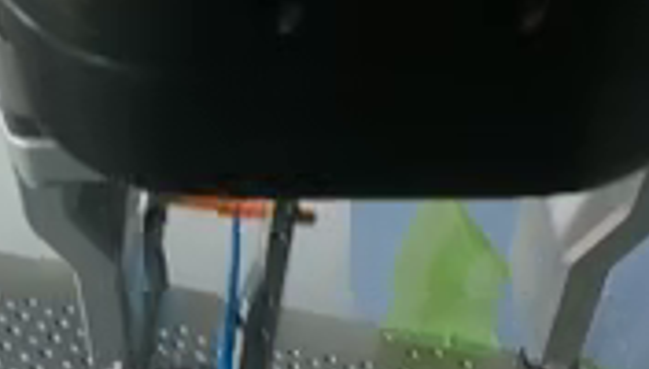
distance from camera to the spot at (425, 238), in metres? 0.658 m.
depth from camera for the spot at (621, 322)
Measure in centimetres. 85.4 cm.
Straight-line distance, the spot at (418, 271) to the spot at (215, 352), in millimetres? 152 mm.
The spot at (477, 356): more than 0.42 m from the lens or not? Yes.
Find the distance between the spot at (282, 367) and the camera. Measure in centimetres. 56.3 cm.
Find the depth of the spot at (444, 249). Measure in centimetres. 66.2 cm.
